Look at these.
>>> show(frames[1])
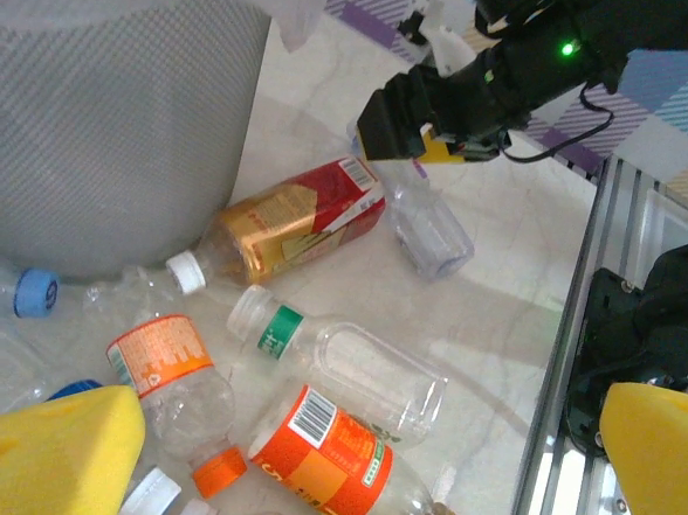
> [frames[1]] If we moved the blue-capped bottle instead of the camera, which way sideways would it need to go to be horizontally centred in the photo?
right
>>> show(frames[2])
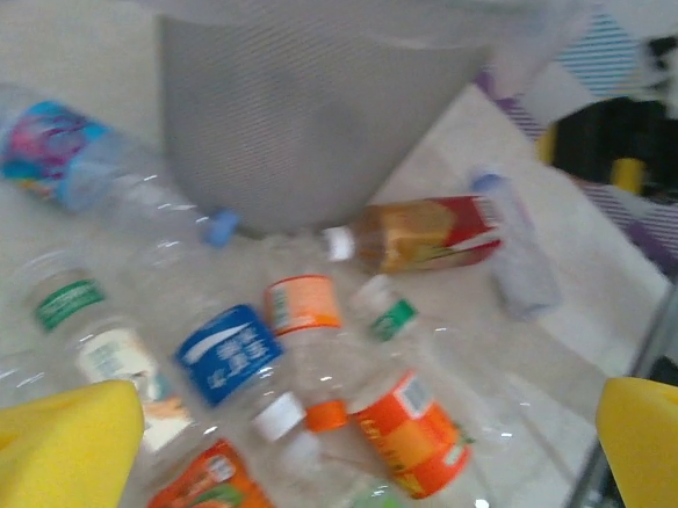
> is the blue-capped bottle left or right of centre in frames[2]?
left
